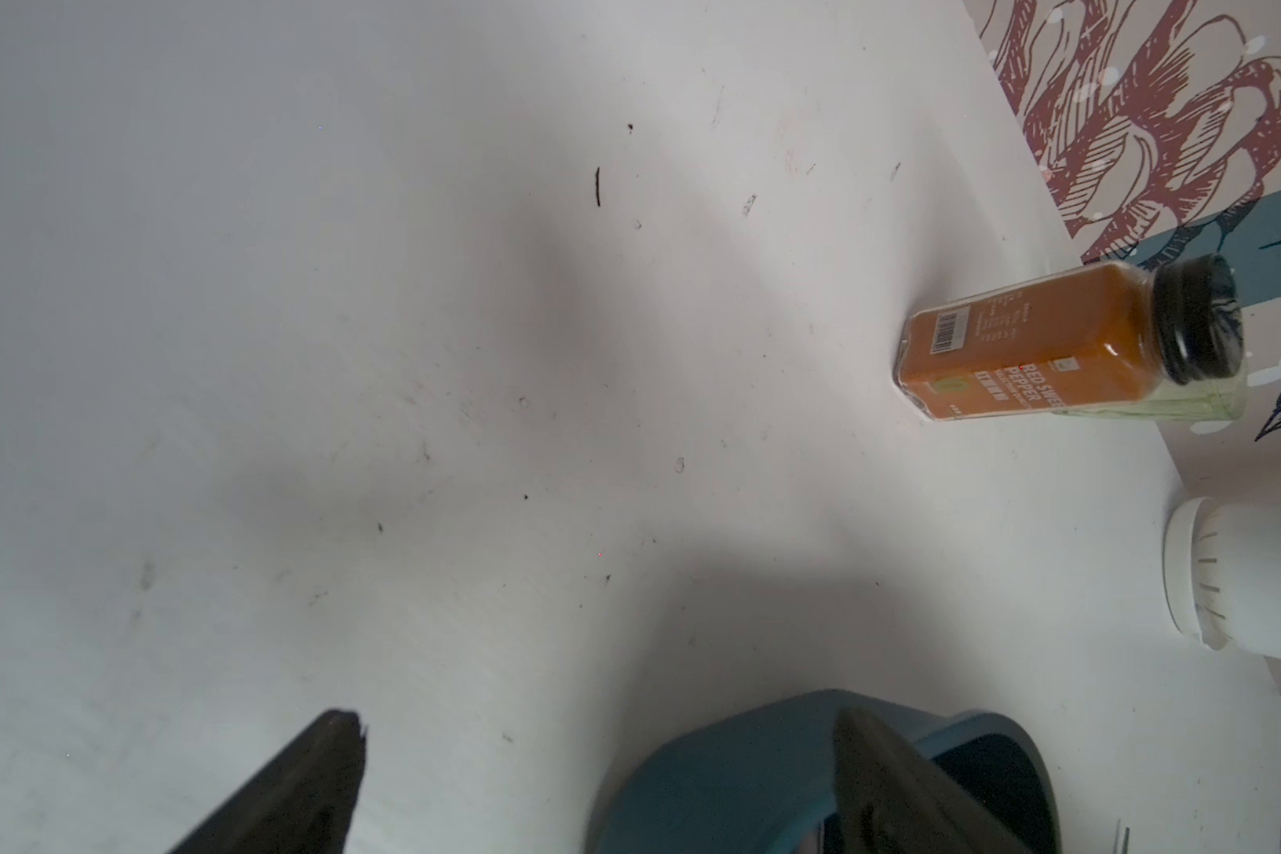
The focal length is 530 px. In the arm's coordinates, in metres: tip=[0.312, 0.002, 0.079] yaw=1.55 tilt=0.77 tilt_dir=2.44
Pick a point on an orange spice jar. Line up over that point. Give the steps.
Orange spice jar: pixel (1107, 337)
Going straight down, the gripper lands at: (476, 636)
Gap right in the picture ≈ 0.212 m
Gap up in the picture ≈ 0.091 m
Picture right, in the arm's axes = (cos(yaw), sin(yaw)) = (cos(1.55), sin(1.55)) = (0.021, 1.000)
Picture up, in the arm's axes = (-sin(yaw), cos(yaw)) = (-1.000, 0.021)
Move = gap right * picture right + gap up * picture up = 0.212 * (0.021, 1.000) + 0.091 * (-1.000, 0.021) = (-0.087, 0.214) m
Target = tip + move = (0.312, 0.002) + (-0.087, 0.214) = (0.225, 0.216) m
Distance to move = sqrt((-0.087)^2 + 0.214^2) = 0.231 m
Already lined up (within 0.02 m)? 0.231 >= 0.02, so no
